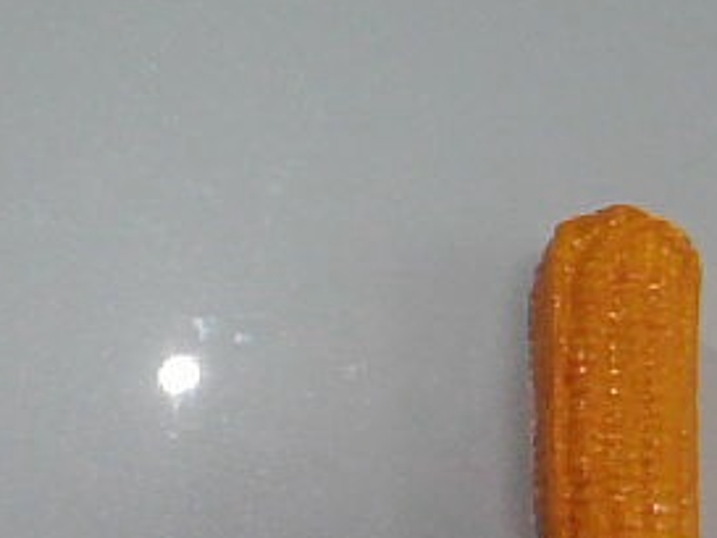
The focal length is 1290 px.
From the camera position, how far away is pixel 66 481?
0.374 metres

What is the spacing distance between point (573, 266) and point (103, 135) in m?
0.182

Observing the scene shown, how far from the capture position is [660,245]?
0.354 m

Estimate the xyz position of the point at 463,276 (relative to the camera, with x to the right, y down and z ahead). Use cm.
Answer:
(3.3, 0.3, 40.4)

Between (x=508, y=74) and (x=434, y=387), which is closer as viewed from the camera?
(x=434, y=387)

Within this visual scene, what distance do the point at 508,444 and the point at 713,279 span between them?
0.273 feet

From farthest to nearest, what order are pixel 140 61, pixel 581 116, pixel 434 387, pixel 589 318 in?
pixel 140 61 → pixel 581 116 → pixel 434 387 → pixel 589 318

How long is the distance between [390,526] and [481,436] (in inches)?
1.50

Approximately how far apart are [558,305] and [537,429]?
34mm

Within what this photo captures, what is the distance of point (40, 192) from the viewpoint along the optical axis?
439 millimetres

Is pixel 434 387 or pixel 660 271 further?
pixel 434 387

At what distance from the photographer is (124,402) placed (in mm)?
389

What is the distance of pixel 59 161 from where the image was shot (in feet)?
1.464

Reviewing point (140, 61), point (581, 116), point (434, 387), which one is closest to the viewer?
point (434, 387)

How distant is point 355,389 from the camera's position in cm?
38.4

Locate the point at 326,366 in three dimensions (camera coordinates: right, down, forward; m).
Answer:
(-0.010, 0.029, 0.390)

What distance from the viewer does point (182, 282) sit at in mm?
412

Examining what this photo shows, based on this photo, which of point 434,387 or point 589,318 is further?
point 434,387

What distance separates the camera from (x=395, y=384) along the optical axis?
384mm

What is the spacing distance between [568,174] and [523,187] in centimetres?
1.5

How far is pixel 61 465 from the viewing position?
378mm

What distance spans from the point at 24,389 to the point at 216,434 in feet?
0.209

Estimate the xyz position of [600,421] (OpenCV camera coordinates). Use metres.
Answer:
(0.061, 0.039, 0.327)
